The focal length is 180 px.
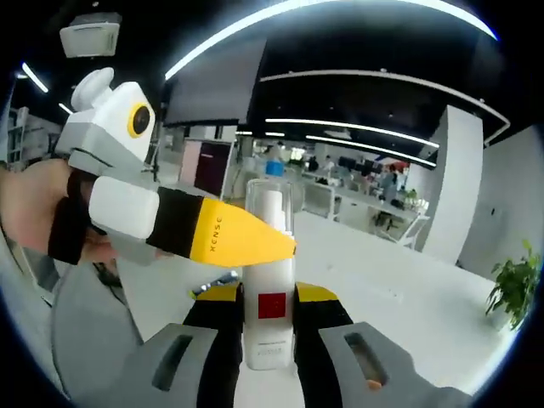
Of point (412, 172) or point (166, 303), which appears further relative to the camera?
point (412, 172)

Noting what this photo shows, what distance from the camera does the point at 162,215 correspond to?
67 mm

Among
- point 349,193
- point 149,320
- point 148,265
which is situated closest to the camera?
point 149,320

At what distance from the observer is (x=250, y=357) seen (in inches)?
3.09

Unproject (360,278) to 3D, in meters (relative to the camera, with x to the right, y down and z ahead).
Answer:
(0.327, 0.262, 0.546)

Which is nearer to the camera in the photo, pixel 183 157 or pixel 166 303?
pixel 166 303

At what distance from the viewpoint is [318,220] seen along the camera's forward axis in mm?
1140

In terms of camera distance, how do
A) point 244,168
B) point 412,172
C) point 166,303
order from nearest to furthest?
point 166,303 → point 244,168 → point 412,172

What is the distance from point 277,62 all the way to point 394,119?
8.940 feet

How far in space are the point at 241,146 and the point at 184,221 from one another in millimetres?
5402

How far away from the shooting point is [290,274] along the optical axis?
9.4cm

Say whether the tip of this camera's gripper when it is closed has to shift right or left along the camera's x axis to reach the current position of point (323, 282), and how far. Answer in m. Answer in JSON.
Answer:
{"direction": "right", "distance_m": 0.159}

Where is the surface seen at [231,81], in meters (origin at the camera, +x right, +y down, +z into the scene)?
(-0.131, -0.432, 0.511)

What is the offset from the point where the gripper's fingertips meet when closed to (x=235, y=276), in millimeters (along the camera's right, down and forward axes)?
(-109, 149, 351)

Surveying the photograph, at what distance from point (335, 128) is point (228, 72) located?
498.0 centimetres

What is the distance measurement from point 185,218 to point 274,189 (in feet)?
0.170

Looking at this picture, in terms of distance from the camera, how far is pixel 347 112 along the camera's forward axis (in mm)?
3529

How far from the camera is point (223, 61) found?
0.534m

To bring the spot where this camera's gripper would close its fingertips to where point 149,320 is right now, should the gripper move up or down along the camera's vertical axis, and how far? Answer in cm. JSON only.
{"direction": "down", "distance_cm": 19.0}

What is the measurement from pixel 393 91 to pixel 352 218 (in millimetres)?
2383

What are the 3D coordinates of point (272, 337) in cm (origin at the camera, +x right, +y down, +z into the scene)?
(0.2, 7.4, 8.1)

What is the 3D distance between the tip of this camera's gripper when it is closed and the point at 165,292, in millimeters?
387

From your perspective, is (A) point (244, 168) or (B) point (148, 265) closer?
(B) point (148, 265)

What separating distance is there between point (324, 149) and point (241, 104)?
5207 mm

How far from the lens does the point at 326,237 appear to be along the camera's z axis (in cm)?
87.9

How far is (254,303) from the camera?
87 millimetres

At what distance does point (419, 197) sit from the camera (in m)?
4.320
